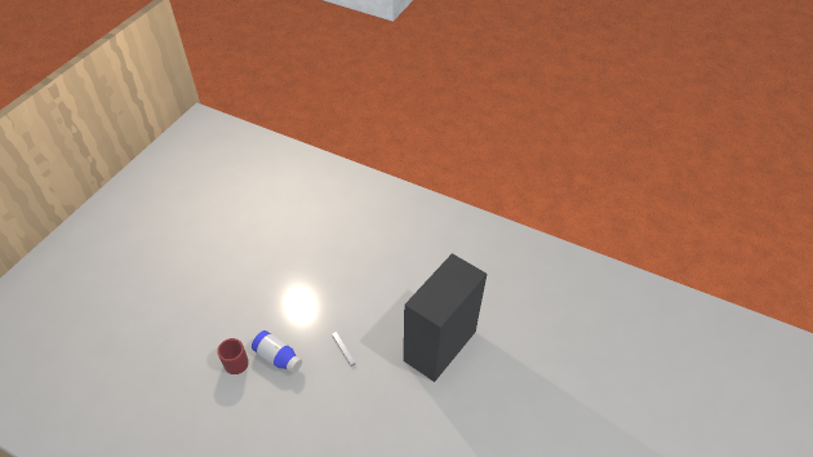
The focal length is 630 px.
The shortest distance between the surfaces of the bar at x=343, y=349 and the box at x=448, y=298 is 93 mm.
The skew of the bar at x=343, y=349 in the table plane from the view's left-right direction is 59°.
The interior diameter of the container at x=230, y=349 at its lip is 42 mm.
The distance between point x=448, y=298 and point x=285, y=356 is 338 mm.
